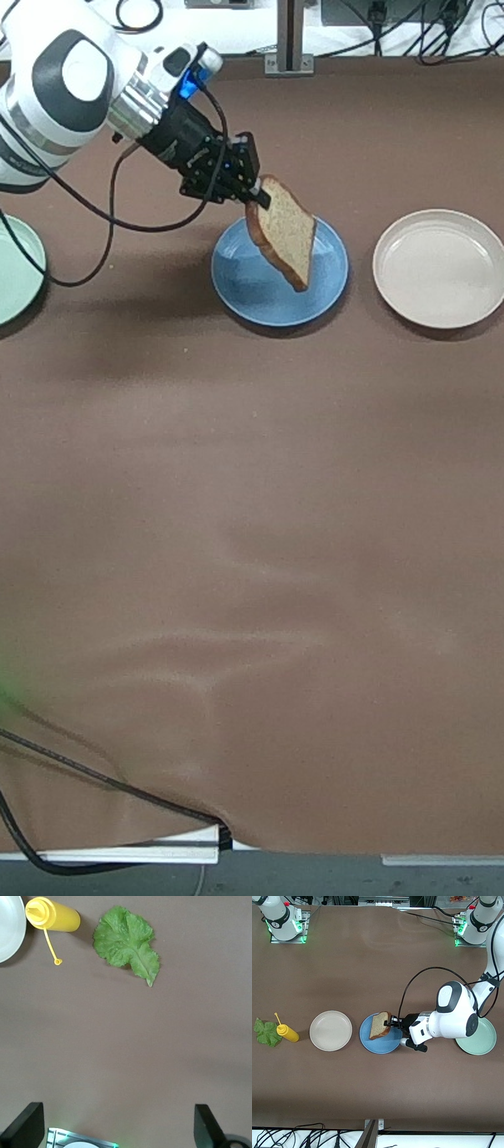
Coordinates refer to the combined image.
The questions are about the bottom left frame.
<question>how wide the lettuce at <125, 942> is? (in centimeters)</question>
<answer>14.3 centimeters</answer>
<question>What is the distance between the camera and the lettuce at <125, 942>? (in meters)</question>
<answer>0.522 meters</answer>
